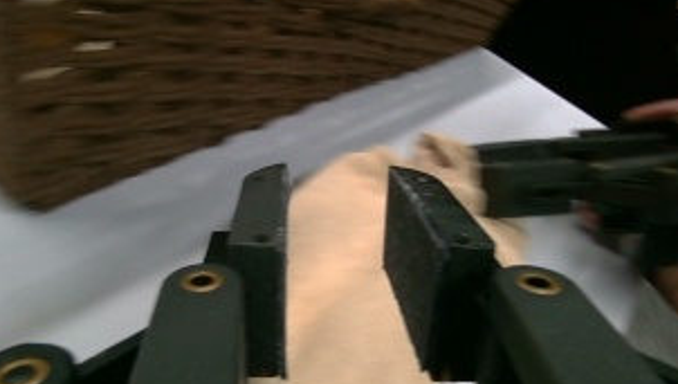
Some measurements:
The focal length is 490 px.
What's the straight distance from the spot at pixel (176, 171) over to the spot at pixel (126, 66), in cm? ~5.5 cm.
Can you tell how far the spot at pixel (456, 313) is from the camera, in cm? ~8.1 cm.
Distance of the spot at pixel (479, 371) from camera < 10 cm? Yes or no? Yes.
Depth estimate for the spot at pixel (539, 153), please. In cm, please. ~25.1 cm.
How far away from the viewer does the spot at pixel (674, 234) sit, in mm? ~219 mm.
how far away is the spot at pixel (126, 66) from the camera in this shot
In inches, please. ~5.6 in.
